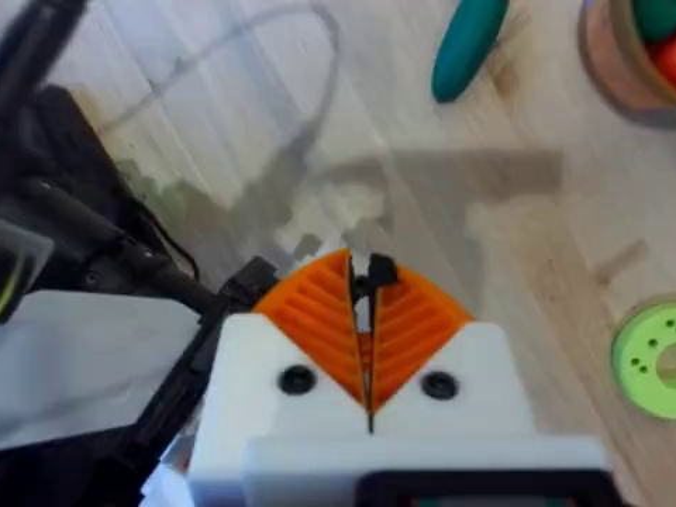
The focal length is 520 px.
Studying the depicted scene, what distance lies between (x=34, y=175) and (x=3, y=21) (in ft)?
0.776

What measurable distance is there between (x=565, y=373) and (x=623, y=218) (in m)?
0.130

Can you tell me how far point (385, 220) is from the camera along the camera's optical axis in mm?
402

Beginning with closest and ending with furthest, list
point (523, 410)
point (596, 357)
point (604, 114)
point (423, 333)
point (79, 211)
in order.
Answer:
point (523, 410) < point (423, 333) < point (79, 211) < point (604, 114) < point (596, 357)

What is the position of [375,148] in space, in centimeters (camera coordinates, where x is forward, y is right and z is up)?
(39.3, 2.9, 8.1)

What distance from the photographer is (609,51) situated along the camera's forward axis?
308 mm

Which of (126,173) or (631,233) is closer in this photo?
(631,233)

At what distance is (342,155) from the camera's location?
397mm

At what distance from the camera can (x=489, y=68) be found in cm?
37.3

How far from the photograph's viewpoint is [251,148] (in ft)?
1.323

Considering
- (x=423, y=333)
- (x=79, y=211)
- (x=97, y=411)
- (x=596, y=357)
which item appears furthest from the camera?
(x=596, y=357)

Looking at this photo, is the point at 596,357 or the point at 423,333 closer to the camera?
the point at 423,333

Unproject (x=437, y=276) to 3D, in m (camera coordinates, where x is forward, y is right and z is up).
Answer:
(0.405, 0.079, -0.018)

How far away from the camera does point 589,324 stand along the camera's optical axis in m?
0.399

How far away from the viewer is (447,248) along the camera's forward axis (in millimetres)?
401

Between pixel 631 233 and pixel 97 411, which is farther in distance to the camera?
pixel 631 233

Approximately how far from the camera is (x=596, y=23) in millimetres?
317

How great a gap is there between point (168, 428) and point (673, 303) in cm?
36.6

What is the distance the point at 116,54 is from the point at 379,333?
349 mm

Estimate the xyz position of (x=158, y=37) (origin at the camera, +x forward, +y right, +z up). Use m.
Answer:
(0.395, -0.136, 0.165)

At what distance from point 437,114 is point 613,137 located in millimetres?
131

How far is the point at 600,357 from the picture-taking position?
403 mm

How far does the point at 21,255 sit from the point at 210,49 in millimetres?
305
